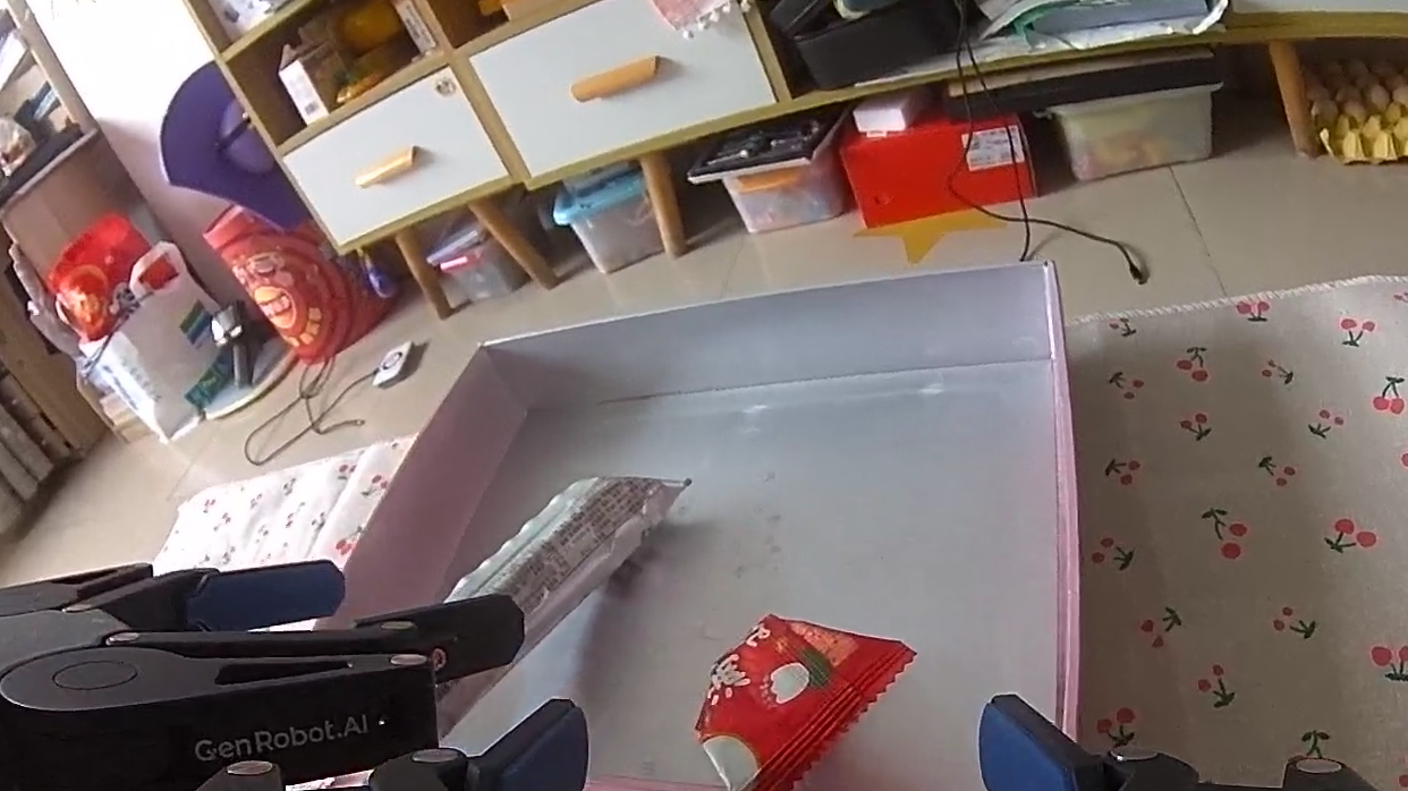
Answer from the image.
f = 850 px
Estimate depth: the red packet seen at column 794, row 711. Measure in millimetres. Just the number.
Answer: 186
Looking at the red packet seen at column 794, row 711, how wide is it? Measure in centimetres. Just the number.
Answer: 4.3
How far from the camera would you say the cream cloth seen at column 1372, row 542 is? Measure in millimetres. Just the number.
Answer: 212
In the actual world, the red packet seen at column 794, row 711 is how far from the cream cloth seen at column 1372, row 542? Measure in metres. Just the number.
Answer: 0.181
